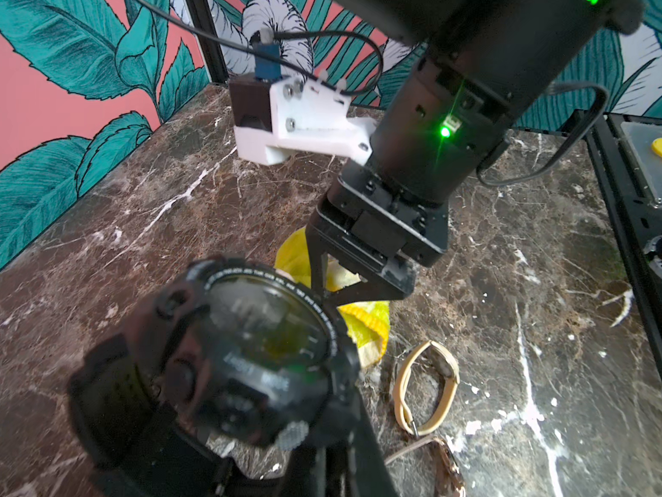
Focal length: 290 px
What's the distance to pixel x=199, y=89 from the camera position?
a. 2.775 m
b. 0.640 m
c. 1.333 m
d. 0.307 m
b
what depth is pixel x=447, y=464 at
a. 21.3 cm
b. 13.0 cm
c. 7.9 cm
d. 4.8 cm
a
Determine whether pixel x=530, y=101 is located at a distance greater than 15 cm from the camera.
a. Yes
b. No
b
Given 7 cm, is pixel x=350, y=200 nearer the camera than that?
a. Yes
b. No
b
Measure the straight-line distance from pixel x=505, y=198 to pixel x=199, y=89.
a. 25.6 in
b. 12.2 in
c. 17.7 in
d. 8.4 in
a
